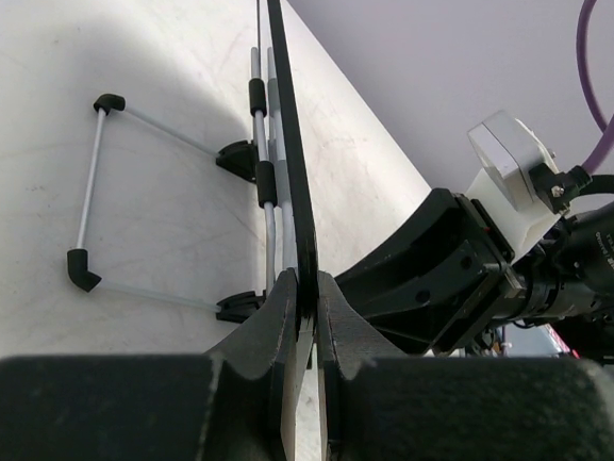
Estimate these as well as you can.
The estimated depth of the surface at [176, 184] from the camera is 0.336 meters.
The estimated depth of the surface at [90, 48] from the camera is 0.335 meters.
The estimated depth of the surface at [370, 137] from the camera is 0.726 meters.
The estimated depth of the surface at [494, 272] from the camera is 0.225 meters.
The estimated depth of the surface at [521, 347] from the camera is 0.827 meters.
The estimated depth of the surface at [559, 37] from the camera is 0.707 meters.
